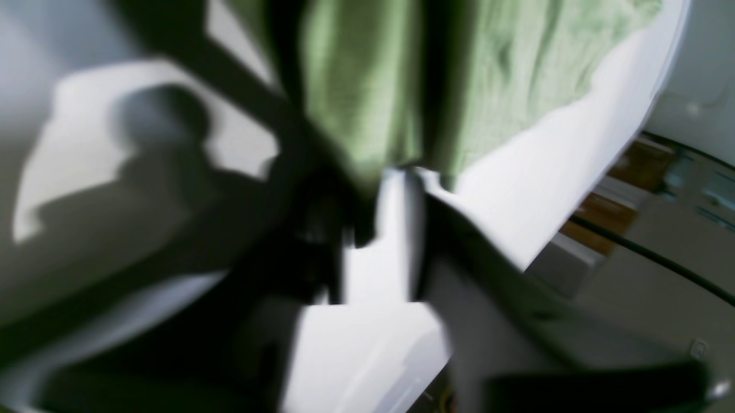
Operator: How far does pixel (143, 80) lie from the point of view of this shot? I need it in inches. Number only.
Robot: 2.4
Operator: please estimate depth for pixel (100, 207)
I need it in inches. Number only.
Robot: 2.6
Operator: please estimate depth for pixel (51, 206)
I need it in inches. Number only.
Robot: 2.4
